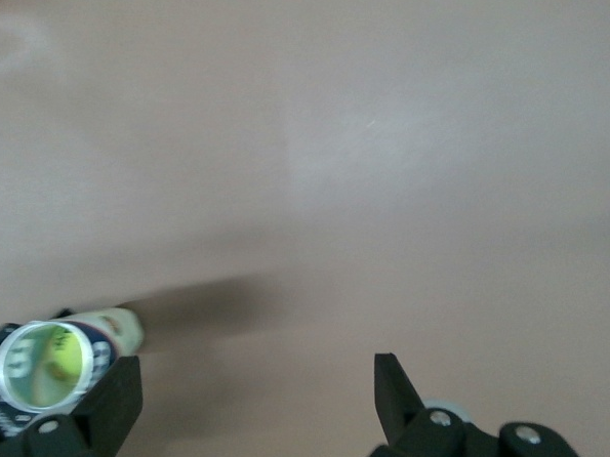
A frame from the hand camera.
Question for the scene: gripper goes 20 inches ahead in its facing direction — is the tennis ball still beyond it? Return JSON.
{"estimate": false}

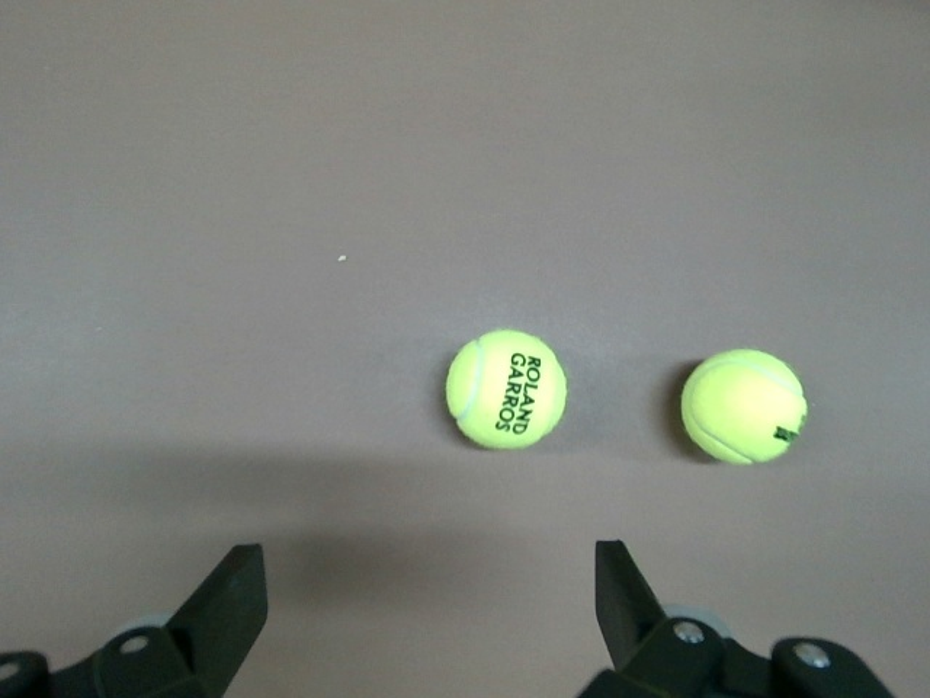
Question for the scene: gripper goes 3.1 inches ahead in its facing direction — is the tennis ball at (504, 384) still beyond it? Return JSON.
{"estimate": true}

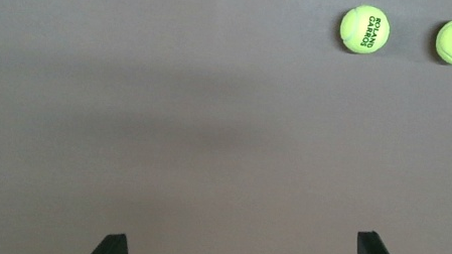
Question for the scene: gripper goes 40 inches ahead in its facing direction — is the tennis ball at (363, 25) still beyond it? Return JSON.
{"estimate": false}

